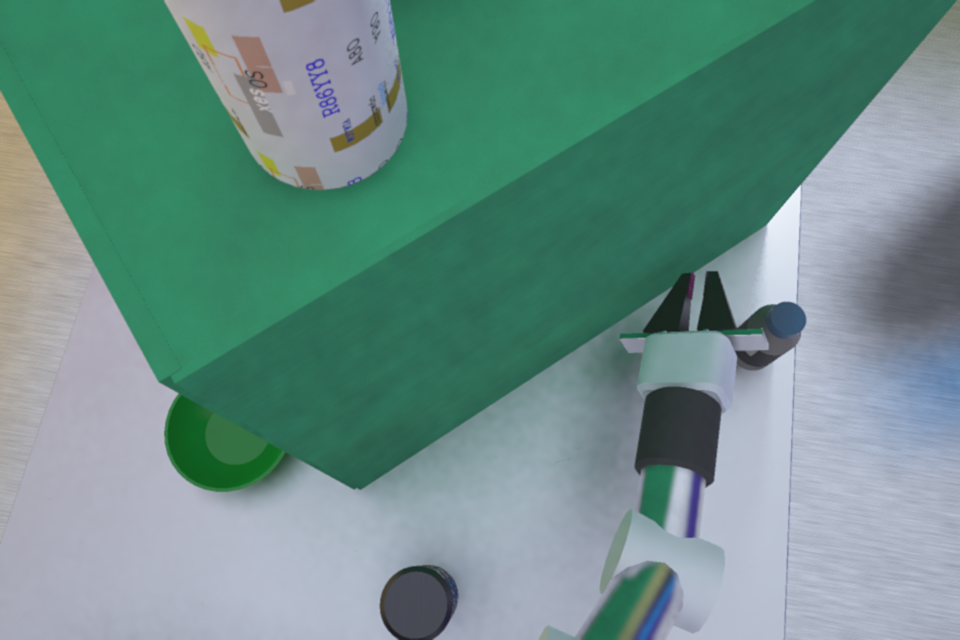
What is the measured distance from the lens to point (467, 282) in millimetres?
377

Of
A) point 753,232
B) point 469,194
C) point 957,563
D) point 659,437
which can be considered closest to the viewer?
point 469,194

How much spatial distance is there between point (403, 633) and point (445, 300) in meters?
0.28

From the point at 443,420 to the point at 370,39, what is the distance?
448 millimetres

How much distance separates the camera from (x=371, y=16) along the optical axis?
230mm

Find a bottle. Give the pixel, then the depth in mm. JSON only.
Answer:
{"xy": [778, 333], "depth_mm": 650}

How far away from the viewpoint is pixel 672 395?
0.58m

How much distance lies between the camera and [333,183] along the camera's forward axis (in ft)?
0.96

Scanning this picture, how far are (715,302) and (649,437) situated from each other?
136 mm

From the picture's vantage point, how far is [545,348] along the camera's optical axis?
644mm

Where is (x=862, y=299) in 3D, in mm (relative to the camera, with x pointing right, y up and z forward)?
(835, 45, 1664)

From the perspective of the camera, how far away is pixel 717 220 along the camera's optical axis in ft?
2.00

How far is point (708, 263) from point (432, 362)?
0.41 metres

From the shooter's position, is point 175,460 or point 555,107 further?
point 175,460

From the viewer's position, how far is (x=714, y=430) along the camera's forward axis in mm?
575

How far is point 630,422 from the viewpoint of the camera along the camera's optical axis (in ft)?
2.36

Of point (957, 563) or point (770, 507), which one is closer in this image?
point (770, 507)

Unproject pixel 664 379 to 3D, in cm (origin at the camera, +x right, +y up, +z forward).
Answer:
(14.5, -4.7, 59.8)
